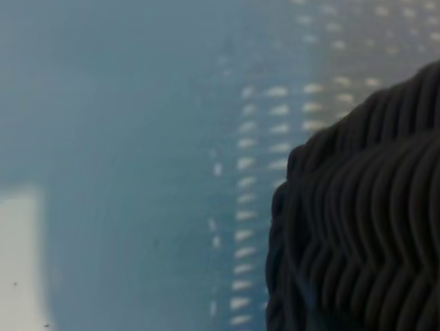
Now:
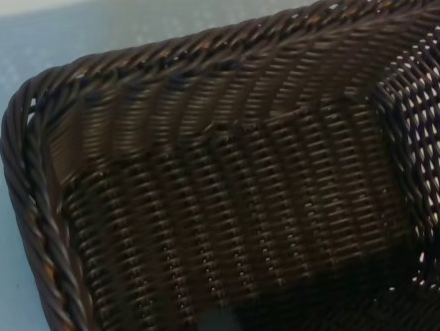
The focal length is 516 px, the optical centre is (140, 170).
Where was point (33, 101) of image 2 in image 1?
moved
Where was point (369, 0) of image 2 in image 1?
out of view
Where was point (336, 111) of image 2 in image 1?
out of view
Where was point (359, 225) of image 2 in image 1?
out of view
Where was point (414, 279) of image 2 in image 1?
out of view
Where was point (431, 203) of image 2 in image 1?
out of view
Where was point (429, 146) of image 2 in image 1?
out of view
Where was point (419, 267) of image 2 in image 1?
out of view
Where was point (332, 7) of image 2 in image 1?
out of view
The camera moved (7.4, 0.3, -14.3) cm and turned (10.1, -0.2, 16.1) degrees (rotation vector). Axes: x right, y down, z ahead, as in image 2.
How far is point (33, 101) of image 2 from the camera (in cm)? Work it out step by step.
Match in image 1: it moved, so can't triangulate
Depth by eye ≈ 14.2 cm
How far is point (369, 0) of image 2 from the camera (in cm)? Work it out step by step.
Match in image 1: out of view, so can't triangulate
Depth by eye ≈ 16.8 cm
